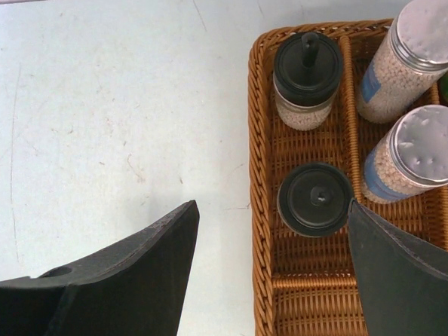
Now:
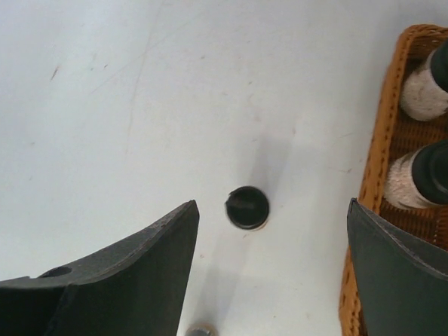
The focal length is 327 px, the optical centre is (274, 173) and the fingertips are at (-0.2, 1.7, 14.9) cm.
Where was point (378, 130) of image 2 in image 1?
[251, 163]
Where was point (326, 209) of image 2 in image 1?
[232, 253]
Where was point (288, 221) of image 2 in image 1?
[200, 274]
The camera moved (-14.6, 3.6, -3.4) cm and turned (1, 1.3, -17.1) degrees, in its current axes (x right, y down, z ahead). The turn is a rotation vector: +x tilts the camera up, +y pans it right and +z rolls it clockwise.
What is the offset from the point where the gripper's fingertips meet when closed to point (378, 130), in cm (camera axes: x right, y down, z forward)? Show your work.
Same point in image 1: (251, 163)
Lens distortion: small
Corrected for the turn = (251, 163) rotated by (-1, -1.3, 17.1) degrees = (247, 161)
Shift in x = 247 - 378 = -131 px
Pixels from centre = 247 - 274 = -27 px
Depth = (focal length * move right - pixels from centre * move ahead) / shift = (327 * (-14.6) - (-27) * (-3.4)) / (-131) = (-4774.2 - 91.8) / (-131) = -4866 / (-131) = 37.1 cm
Right of the camera = (x - centre x) * depth / focal length = (378 - 274) * 37.1 / 327 = 11.8 cm
Down from the camera = (y - centre y) * depth / focal length = (130 - 173) * 37.1 / 327 = -4.9 cm
Offset = (right, down, depth) - fingertips = (11.8, -4.9, 37.1) - (-0.2, 1.7, 14.9) = (12.0, -6.6, 22.2) cm
Between the fingers? no
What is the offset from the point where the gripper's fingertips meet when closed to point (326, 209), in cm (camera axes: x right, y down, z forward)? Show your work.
Same point in image 1: (232, 253)
Lens distortion: small
Corrected for the turn = (232, 253) rotated by (-1, -1.3, 17.1) degrees = (202, 242)
Shift in x = 202 - 326 = -124 px
Pixels from centre = 202 - 274 = -72 px
Depth = (focal length * move right - pixels from centre * move ahead) / shift = (327 * (-14.6) - (-72) * (-3.4)) / (-124) = (-4774.2 - 244.8) / (-124) = -5019 / (-124) = 40.5 cm
Right of the camera = (x - centre x) * depth / focal length = (326 - 274) * 40.5 / 327 = 6.4 cm
Down from the camera = (y - centre y) * depth / focal length = (209 - 173) * 40.5 / 327 = 4.5 cm
Offset = (right, down, depth) - fingertips = (6.4, 4.5, 40.5) - (-0.2, 1.7, 14.9) = (6.6, 2.8, 25.6) cm
Between the fingers? no
